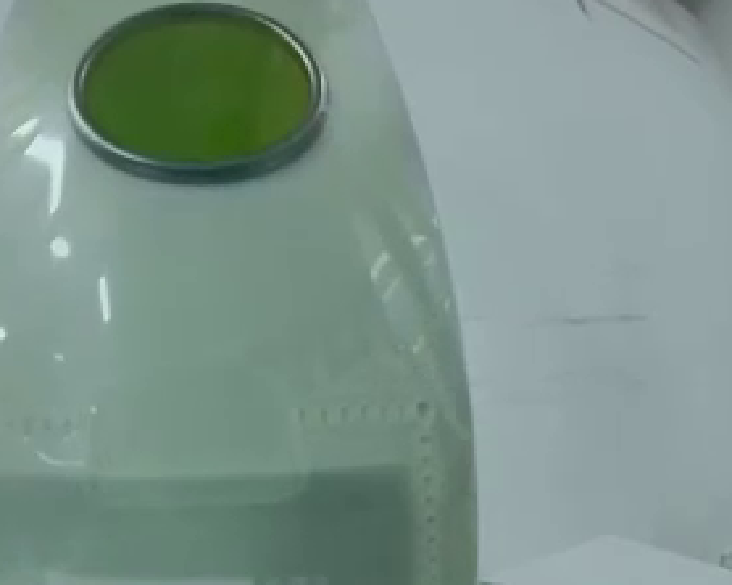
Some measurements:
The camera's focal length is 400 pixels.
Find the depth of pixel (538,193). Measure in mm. 863 mm, roughly.
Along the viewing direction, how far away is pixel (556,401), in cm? The camera is 75.8 cm from pixel (556,401).
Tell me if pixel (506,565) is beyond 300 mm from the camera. Yes.
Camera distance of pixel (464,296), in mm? Pixel (464,296) sits about 722 mm away.
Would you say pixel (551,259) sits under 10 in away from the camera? No.
